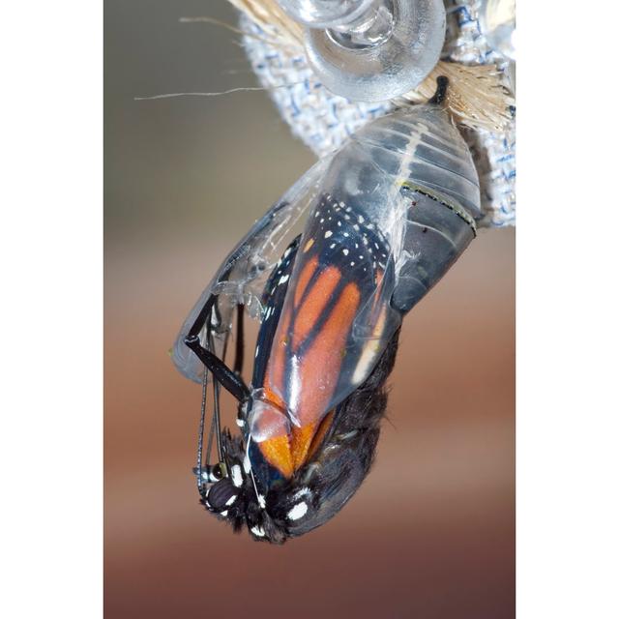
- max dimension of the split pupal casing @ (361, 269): 3.0 centimetres
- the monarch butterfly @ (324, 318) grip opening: 1.4 centimetres
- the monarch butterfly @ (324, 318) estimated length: 3.6 centimetres
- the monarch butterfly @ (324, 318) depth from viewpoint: 11.8 centimetres
